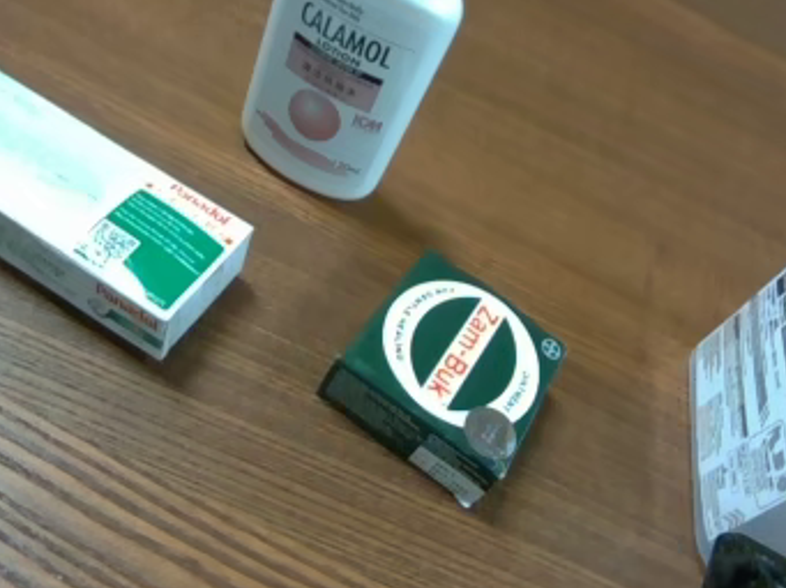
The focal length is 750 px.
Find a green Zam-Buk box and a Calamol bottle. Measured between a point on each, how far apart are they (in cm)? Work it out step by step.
Green Zam-Buk box: pixel (441, 377), depth ≈ 24.0 cm
Calamol bottle: pixel (369, 3), depth ≈ 23.9 cm
Difference across the image ≈ 12.2 cm
Depth difference = 24.0 - 23.9 = 0.1 cm
Straight-line distance = √(difference across the image² + depth difference²) = √(12.2² + 0.1²) = 12.2 cm
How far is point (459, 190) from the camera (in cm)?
33.8
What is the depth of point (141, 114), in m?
0.30
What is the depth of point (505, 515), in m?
0.25
